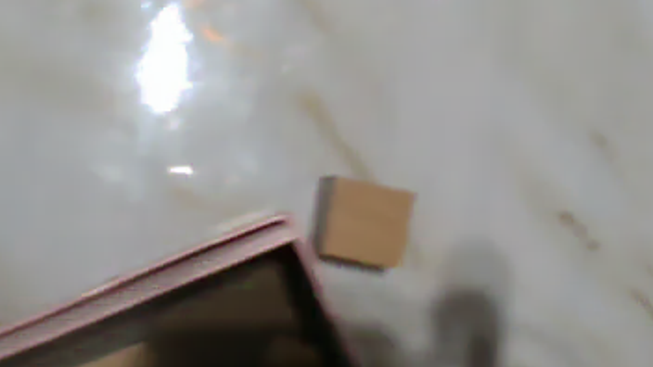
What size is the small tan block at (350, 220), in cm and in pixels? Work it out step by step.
Physical size ≈ 3.3 cm
Edge pixels: (318, 215), (407, 231)
Size in the image = √((407 - 318)² + (231 - 215)²) = 90 px
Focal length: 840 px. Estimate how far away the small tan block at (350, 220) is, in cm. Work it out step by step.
Distance = focal length · physical size / size in the image = 840 · 3.3 / 90 = 30.8 cm
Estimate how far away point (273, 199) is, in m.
0.33
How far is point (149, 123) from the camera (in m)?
0.32
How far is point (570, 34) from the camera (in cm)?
33.1
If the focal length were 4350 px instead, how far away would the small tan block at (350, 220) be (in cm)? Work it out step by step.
Distance = focal length · physical size / size in the image = 4350 · 3.3 / 90 = 159.5 cm
